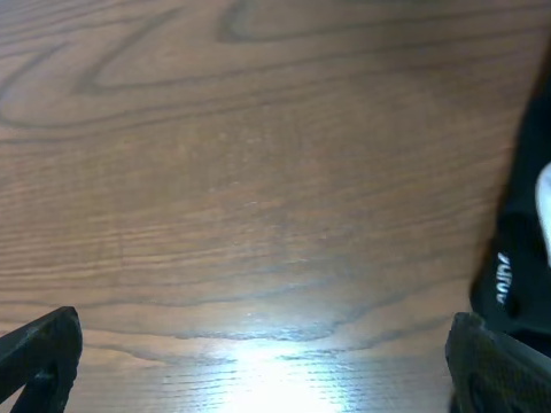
Q1. Tell me the distance from the camera to the point at (210, 273). (Unit: centimeters)
A1. 29.1

Q2. Which one is closer up, the point at (152, 85) or the point at (538, 168)?
A2. point at (538, 168)

Q3. Tell me the distance between the point at (428, 291) and the point at (538, 168). (Unit: centimeters)
A3. 10.1

Q4. I need the actual distance from the point at (210, 142) to the point at (541, 381), not the on-screen one. (Unit: centimeters)
A4. 26.0

Q5. Depth of the point at (428, 291) from the viewer (centimeters)?
A5. 25.4

Q6. Tell me the distance from the viewpoint to the point at (210, 142). (Unit: centimeters)
A6. 29.3

Q7. Would the point at (421, 83) be farther from the viewpoint than the point at (541, 381)?
A7. Yes

